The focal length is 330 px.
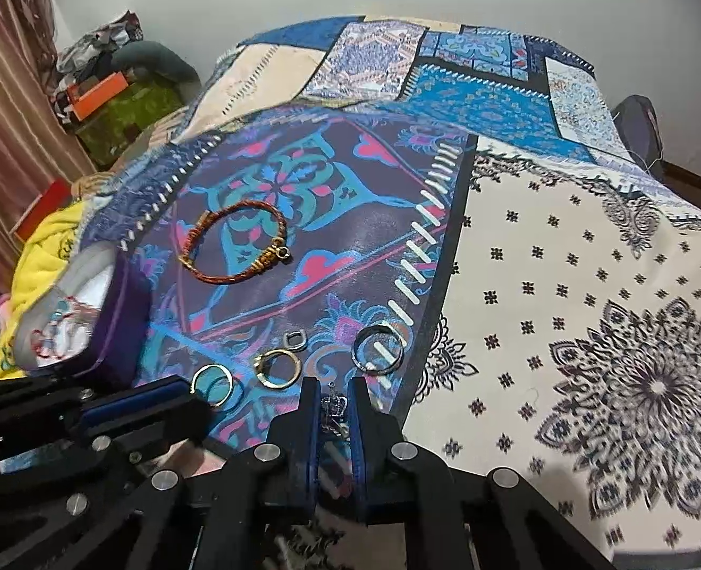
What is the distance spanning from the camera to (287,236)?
0.563 feet

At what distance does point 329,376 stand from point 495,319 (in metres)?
0.08

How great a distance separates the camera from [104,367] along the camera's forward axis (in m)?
0.12

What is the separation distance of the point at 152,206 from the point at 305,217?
0.14 meters

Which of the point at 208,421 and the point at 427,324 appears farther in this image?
the point at 427,324

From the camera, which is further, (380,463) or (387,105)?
(387,105)

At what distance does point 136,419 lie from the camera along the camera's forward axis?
91mm

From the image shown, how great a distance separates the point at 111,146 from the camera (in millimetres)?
1210

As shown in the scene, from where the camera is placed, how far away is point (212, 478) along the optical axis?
6.5 centimetres

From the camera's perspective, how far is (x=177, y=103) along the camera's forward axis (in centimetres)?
138.2

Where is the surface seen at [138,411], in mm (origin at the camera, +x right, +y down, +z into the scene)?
(-77, 45, 96)

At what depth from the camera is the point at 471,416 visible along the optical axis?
0.376ft

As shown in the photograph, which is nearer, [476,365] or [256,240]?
[476,365]

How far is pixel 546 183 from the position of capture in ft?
0.51

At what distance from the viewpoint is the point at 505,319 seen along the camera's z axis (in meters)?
0.14

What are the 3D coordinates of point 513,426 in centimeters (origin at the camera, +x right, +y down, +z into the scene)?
(6.5, 5.4, 10.9)

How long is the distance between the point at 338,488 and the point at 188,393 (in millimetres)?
74

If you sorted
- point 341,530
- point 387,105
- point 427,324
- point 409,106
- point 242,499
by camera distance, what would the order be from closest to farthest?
1. point 242,499
2. point 341,530
3. point 427,324
4. point 387,105
5. point 409,106

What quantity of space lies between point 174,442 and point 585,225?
218 mm

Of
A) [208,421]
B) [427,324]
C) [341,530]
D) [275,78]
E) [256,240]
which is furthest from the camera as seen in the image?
[275,78]

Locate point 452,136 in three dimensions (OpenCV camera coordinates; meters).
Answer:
(0.071, -0.103, 0.204)

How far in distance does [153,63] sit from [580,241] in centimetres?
174.8

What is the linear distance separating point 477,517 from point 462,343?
84mm
